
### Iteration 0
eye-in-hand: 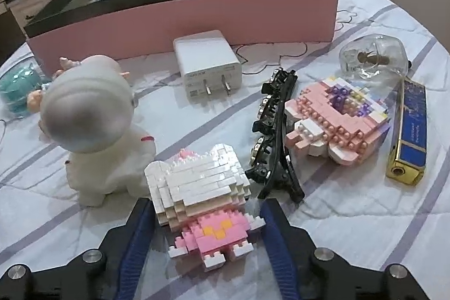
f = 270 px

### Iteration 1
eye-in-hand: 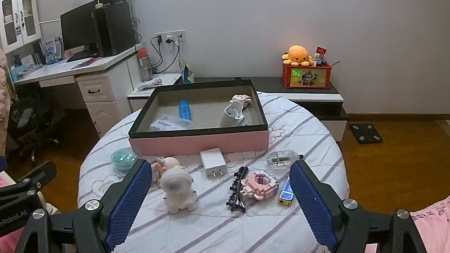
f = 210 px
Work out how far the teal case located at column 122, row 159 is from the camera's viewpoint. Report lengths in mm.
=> 369
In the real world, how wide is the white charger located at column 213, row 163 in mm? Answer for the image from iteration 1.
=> 41
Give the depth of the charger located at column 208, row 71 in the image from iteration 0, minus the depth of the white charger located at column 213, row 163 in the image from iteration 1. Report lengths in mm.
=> -192
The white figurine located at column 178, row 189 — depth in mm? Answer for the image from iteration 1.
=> 282
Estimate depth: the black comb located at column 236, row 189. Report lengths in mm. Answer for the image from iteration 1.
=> 315
